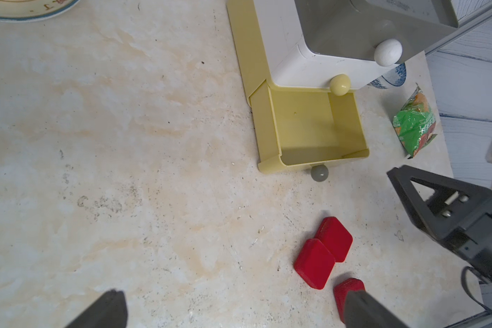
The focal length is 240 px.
### With the least rotation, the arm should get the white knob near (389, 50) off the edge of the image. Should the camera yaw left or right?
Left

### Should a person facing the camera turn right to look at the white knob?
No

